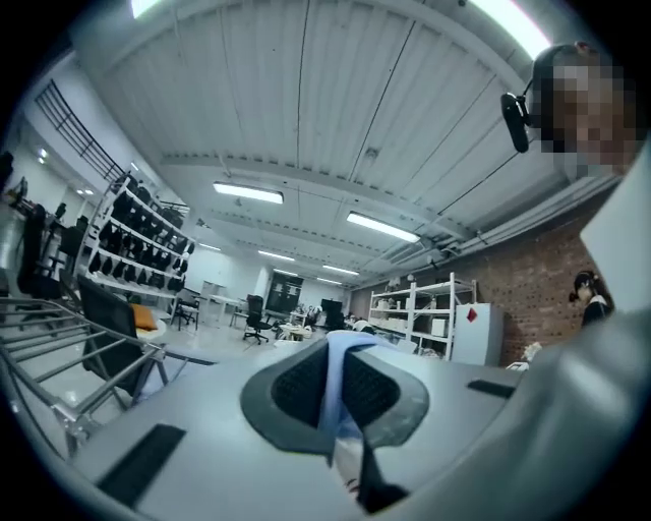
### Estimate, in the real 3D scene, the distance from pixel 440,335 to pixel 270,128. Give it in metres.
3.648 metres

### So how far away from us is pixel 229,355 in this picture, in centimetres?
215.6 centimetres

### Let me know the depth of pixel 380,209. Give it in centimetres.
244.6 centimetres

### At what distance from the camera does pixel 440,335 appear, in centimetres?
191.3 centimetres

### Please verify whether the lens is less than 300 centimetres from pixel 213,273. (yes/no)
No

